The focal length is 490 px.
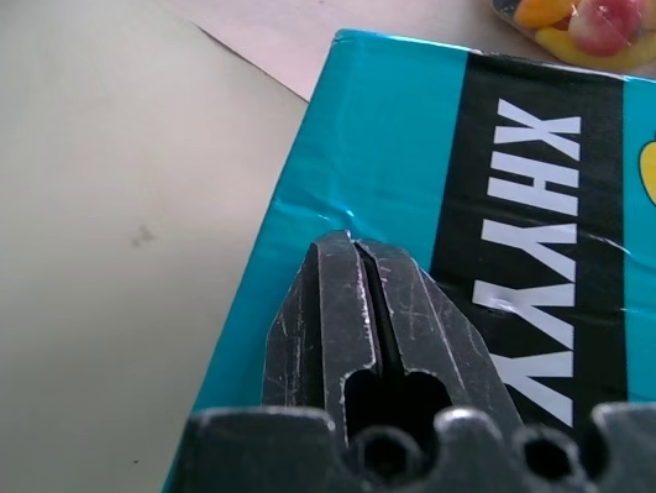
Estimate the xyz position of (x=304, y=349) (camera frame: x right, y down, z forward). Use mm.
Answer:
(-3, 14, 67)

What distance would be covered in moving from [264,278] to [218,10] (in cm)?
24.0

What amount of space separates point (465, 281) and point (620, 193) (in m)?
0.05

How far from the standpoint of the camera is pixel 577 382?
0.333ft

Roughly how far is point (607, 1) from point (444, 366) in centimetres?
25.5

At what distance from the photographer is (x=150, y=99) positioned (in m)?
0.25

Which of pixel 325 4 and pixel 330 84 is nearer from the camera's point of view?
pixel 330 84

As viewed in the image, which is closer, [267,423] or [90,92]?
[267,423]

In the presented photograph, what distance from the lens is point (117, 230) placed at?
0.20m

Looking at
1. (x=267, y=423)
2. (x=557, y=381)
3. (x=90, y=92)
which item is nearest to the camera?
(x=267, y=423)

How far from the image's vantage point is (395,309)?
71 millimetres

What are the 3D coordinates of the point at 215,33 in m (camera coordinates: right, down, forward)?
(-0.066, -0.125, 0.281)

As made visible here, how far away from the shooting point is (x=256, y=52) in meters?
0.28

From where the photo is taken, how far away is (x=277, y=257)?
0.392 ft

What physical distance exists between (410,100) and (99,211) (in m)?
0.14

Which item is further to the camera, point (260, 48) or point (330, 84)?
point (260, 48)

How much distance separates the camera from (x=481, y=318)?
0.350ft

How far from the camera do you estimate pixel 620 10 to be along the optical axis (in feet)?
0.78

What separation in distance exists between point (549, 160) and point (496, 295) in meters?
0.04

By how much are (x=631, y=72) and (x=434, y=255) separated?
0.21 m

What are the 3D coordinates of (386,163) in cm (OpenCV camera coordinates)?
(1.5, -2.2, 12.9)

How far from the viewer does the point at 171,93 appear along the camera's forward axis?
0.25 meters

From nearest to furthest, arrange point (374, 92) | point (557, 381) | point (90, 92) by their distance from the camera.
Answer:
point (557, 381) < point (374, 92) < point (90, 92)
